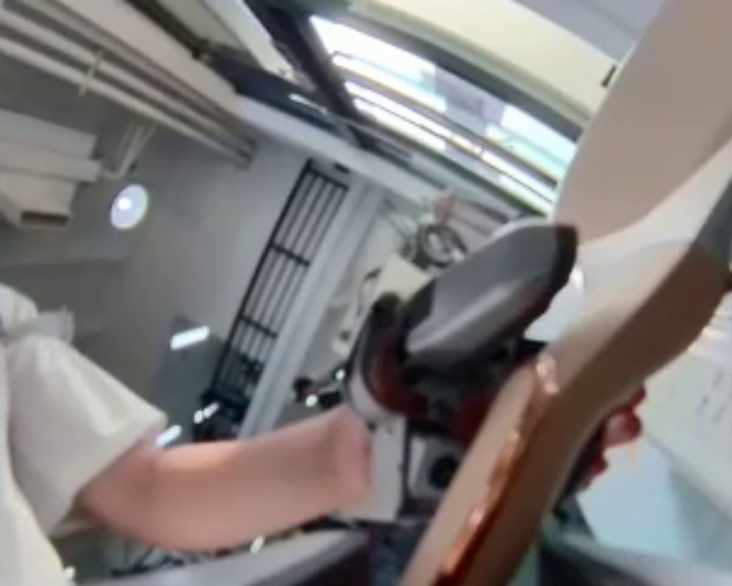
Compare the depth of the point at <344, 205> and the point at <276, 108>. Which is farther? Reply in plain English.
The point at <344, 205> is further away.

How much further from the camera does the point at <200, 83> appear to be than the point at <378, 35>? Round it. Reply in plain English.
9 ft behind.

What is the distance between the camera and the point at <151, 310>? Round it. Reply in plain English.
Somewhere near 23 ft.

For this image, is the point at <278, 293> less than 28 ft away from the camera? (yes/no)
Yes.

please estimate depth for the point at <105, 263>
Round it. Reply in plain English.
Roughly 21 ft.

